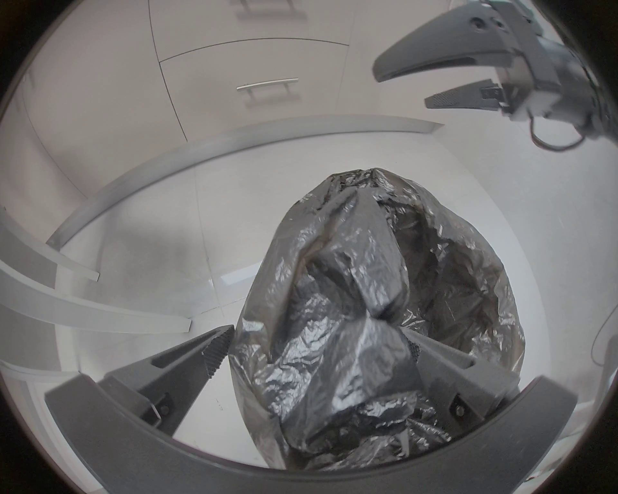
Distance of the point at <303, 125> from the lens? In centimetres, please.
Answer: ~51 cm
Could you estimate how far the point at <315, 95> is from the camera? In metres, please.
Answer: ~0.38 m
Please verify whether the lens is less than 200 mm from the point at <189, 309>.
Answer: no
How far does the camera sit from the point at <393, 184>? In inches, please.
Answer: ~5 in
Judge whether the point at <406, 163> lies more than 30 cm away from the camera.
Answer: yes
